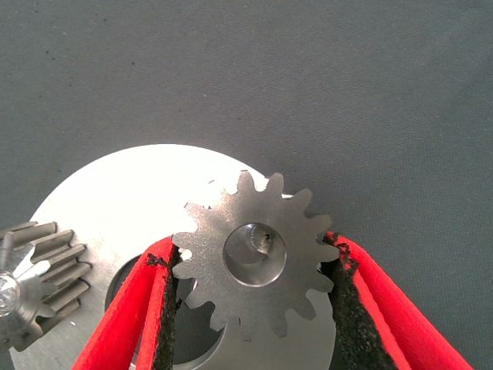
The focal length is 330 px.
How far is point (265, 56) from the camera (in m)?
0.14
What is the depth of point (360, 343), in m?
0.07
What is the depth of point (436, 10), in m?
0.14
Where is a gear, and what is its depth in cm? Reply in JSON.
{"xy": [254, 247], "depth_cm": 8.9}
